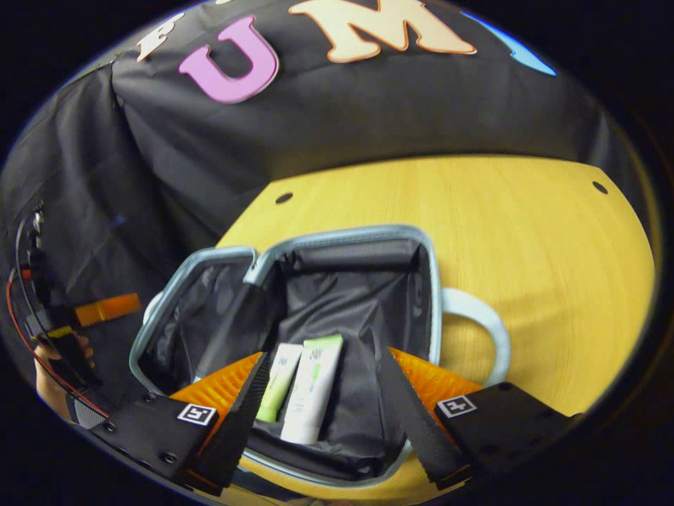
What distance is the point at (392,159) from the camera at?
55 centimeters.
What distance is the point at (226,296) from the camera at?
35 centimeters.
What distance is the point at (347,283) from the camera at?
33 centimeters.
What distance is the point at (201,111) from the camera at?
44 centimeters.
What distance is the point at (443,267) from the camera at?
30 centimeters.
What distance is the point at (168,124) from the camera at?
46 centimeters.
